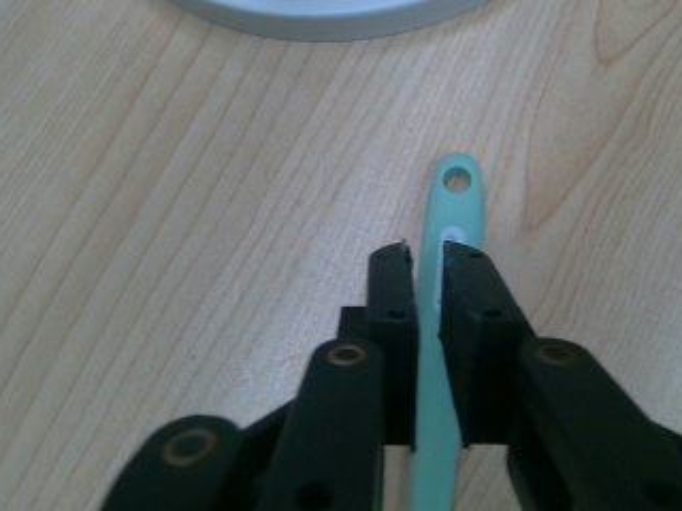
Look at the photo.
From the viewpoint of this shot, is point [312, 67] under 9cm away? True or false?
false

What is the depth value of the flat mint-green plastic handle (cm)?
10.9cm

